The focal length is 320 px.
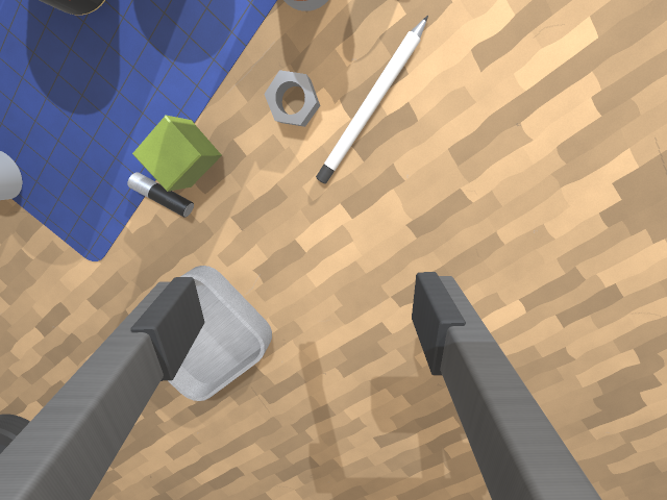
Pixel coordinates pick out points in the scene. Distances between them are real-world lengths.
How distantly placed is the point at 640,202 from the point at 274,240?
0.895 ft

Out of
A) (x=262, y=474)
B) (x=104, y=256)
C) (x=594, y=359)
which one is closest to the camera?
(x=594, y=359)

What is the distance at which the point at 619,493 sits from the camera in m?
0.299

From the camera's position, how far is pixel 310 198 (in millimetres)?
252

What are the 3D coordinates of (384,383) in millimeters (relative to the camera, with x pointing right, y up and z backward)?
(47, -125, -294)

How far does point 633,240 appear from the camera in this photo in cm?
23.3

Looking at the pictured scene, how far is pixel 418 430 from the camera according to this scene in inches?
12.01

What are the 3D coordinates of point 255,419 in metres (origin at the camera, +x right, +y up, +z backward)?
(-0.080, -0.174, -0.325)

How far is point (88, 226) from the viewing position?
0.282 meters

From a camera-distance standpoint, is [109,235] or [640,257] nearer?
[640,257]

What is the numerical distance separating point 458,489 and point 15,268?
1.606ft

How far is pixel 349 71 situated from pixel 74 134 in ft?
0.752

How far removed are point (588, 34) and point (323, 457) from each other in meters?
0.414

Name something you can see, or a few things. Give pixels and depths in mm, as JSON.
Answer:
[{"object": "nut", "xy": [278, 93], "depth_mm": 222}, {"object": "tray", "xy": [221, 338], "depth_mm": 297}, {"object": "battery", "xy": [161, 194], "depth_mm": 251}, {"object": "pen", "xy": [372, 101], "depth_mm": 218}, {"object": "block", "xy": [176, 153], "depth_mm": 219}]

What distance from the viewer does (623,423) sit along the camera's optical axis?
27.7 centimetres

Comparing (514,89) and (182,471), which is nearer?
(514,89)

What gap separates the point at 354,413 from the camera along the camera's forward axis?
0.308 m

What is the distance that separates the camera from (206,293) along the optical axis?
11.22 inches
